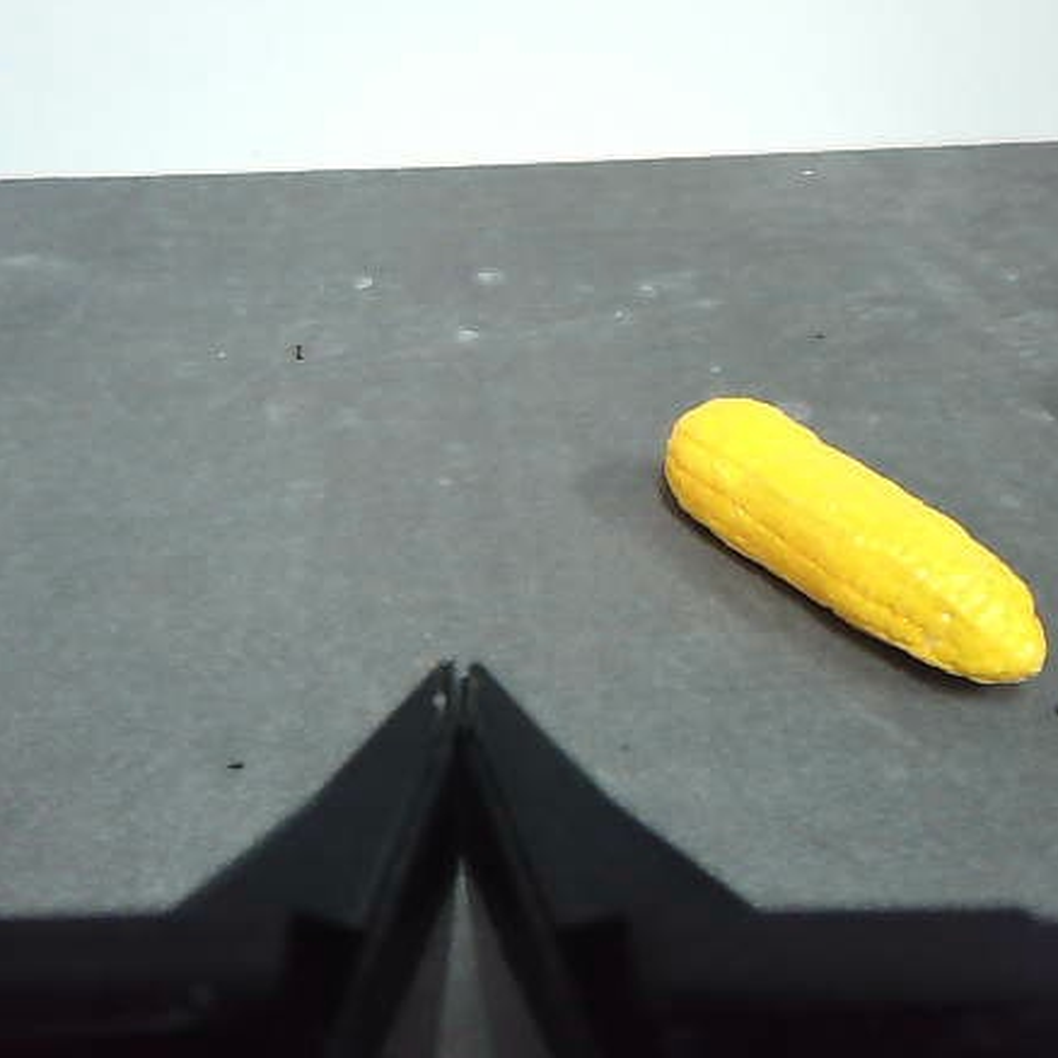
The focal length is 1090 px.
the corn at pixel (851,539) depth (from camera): 309 millimeters.
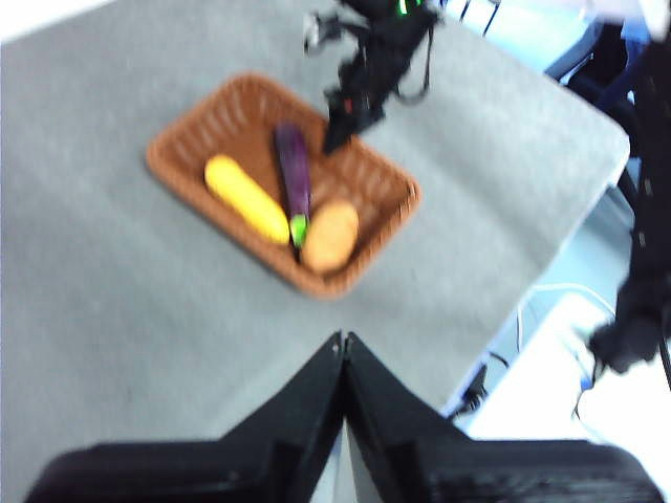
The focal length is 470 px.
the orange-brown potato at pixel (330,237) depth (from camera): 558 millimeters.
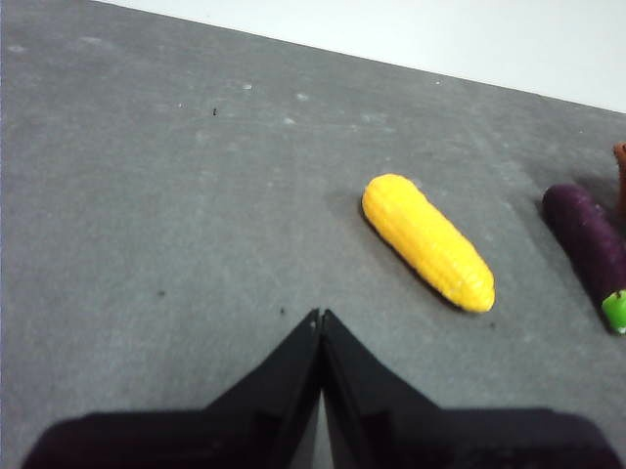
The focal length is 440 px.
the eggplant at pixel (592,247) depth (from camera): 369 millimeters.
